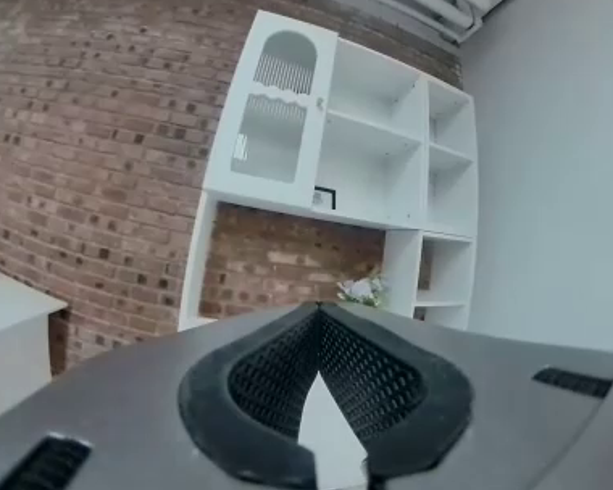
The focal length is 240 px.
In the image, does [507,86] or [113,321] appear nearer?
[113,321]

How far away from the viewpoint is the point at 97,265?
0.787 metres

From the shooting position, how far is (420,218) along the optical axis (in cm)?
77.8

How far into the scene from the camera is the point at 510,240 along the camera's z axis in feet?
3.239

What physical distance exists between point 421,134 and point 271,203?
0.601 meters

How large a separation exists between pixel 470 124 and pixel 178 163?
124.2 cm

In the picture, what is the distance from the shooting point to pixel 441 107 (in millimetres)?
921

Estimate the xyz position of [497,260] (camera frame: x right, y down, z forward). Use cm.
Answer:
(94.9, 12.5, 105.3)

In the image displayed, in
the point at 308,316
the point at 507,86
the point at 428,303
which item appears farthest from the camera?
the point at 507,86

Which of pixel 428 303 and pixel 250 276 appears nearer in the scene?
pixel 428 303

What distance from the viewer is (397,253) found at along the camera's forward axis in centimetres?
89.6

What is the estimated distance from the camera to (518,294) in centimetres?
93.9

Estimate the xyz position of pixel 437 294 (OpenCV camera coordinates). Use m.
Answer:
(0.567, 0.236, 1.009)

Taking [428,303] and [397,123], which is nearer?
[428,303]

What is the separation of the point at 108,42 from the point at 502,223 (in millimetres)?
2103

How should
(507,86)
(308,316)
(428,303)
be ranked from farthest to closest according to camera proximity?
1. (507,86)
2. (428,303)
3. (308,316)

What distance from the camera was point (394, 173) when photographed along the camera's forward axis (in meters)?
0.927

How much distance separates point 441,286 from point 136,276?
1.219 meters

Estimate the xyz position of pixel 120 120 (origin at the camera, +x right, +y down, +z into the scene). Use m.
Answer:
(-0.762, -0.454, 0.751)

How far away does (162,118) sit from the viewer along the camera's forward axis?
2.616 feet

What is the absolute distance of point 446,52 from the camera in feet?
3.798

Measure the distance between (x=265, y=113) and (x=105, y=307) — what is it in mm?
925

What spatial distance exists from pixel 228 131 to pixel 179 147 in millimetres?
381
